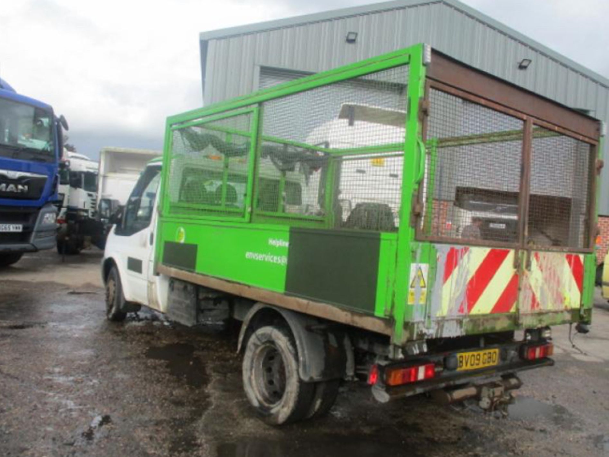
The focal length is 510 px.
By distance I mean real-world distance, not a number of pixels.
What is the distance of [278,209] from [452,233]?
1.64 meters

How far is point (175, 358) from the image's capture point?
5421 millimetres

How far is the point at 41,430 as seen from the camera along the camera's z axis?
3.49 metres

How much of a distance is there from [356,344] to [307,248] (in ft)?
2.42

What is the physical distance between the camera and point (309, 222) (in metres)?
4.45

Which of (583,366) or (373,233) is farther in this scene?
(583,366)

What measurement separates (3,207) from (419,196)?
8995 millimetres

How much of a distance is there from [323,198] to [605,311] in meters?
9.09

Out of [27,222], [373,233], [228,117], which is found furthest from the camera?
[27,222]

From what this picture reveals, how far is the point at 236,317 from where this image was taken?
4742mm

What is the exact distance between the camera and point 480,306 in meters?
3.29

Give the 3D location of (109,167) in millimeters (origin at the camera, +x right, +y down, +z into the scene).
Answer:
(-5563, -1729, 14385)

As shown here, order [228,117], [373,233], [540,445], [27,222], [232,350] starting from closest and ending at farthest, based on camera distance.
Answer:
[373,233] < [540,445] < [228,117] < [232,350] < [27,222]

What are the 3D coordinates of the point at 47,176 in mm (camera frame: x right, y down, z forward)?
(-5025, -1015, 9862)

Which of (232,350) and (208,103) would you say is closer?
(232,350)

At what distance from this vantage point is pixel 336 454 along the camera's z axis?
11.2ft

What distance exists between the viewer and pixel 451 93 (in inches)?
120

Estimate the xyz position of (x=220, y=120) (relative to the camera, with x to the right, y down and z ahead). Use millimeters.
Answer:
(-769, -985, 4628)

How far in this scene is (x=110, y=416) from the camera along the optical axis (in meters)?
3.79

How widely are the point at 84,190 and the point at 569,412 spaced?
14.2m

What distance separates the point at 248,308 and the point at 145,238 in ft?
6.11

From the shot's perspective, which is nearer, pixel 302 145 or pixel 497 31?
pixel 302 145

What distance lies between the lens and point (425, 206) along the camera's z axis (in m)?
3.00
